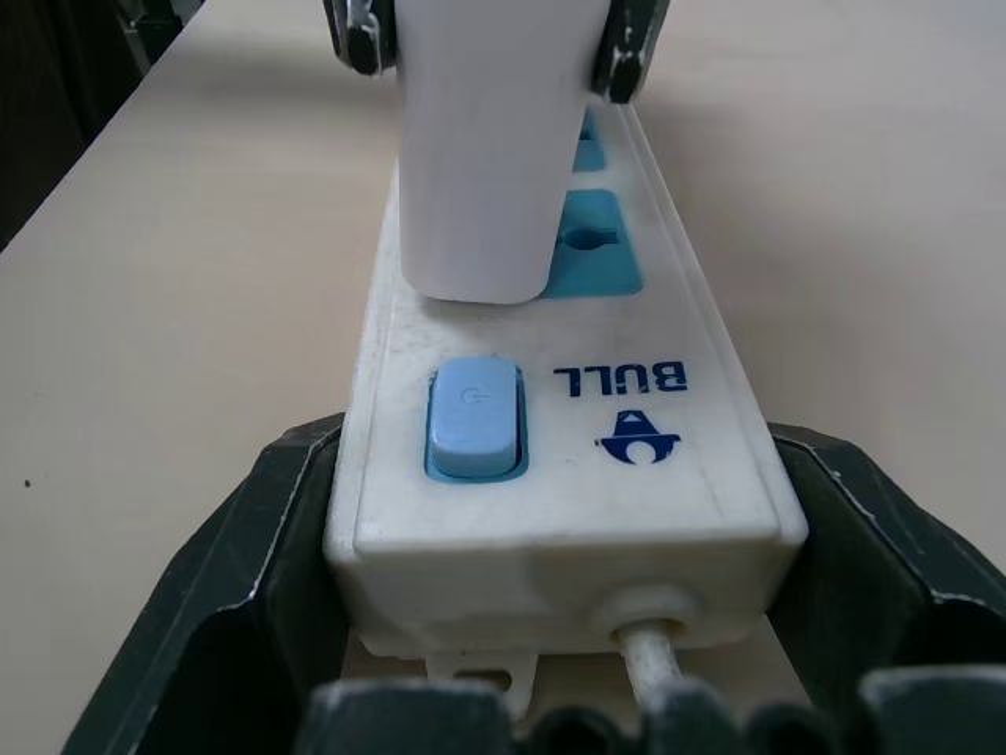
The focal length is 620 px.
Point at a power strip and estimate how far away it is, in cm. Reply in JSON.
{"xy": [645, 507], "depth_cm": 7.1}
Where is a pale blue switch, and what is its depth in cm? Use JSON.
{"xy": [473, 397], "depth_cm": 8.0}
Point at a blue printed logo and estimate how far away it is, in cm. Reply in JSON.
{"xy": [634, 428], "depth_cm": 8.0}
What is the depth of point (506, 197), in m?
0.087
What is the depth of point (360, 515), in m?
0.071
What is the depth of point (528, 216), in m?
0.089
